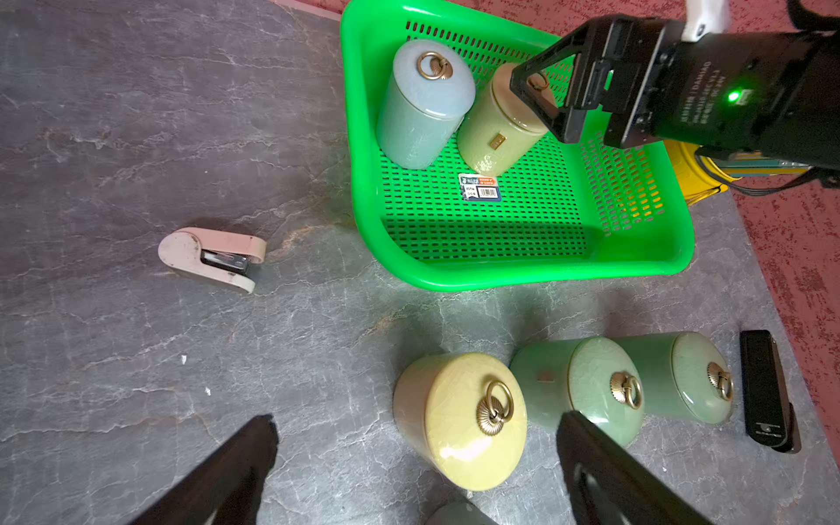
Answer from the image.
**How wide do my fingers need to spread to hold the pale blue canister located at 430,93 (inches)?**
3.0 inches

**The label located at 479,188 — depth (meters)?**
0.363 meters

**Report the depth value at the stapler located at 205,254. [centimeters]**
22.8 centimeters

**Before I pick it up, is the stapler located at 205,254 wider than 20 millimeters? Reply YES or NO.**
YES

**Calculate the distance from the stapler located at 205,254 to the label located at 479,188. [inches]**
11.3 inches

